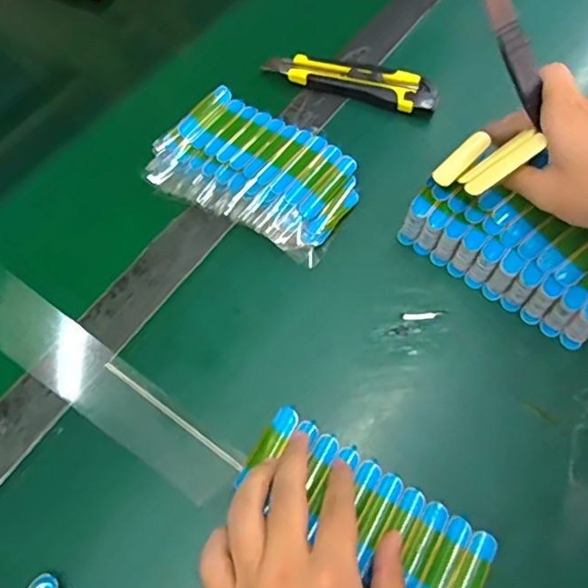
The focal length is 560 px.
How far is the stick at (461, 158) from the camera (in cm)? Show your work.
Edges: (436, 183), (488, 134)
Actual size across the line of sight: about 5.7 cm
Size in the image = sqrt((488 - 436)^2 + (183 - 134)^2) = 71 px
Depth = focal length * actual size / size in the image = 560 * 5.7 / 71 = 45.0 cm
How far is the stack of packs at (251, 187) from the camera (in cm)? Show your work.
Edges: (169, 129), (343, 219)
Actual size across the line of sight: about 16.2 cm
Size in the image = sqrt((343 - 169)^2 + (219 - 129)^2) = 196 px
Depth = focal length * actual size / size in the image = 560 * 16.2 / 196 = 46.3 cm
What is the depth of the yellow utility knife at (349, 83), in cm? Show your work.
Edges: (269, 59), (435, 102)
Actual size across the line of sight: about 16.4 cm
Size in the image = sqrt((435 - 269)^2 + (102 - 59)^2) = 171 px
Depth = focal length * actual size / size in the image = 560 * 16.4 / 171 = 53.7 cm
